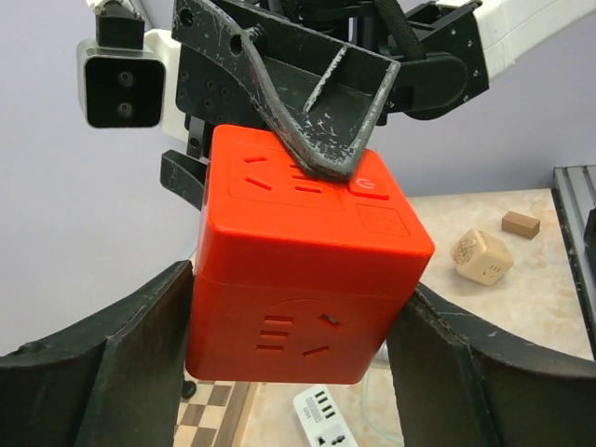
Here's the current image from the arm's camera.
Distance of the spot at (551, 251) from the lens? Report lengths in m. 0.62 metres
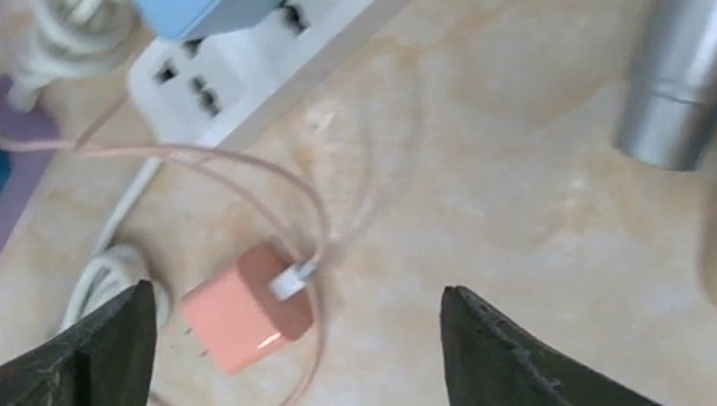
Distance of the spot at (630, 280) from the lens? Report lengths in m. 0.24 metres
